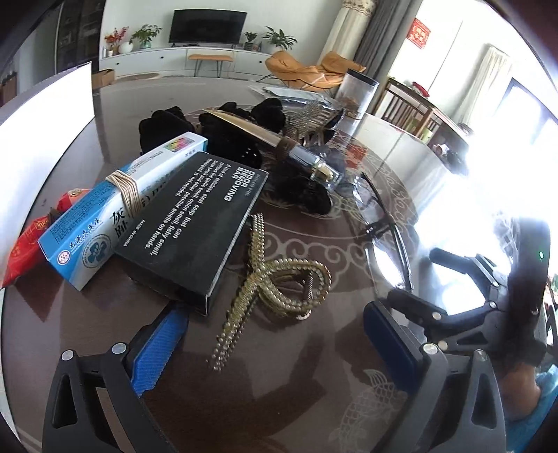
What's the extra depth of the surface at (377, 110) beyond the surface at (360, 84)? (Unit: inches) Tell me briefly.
Just about 61.9 inches.
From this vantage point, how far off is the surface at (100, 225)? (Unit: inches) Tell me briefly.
Roughly 3.9 inches from the viewpoint.
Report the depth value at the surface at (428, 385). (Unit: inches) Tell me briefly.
1.7 inches from the camera.
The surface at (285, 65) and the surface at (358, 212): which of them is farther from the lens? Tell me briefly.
I think the surface at (285, 65).
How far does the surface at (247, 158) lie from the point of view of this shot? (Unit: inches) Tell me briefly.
It's about 7.3 inches away.
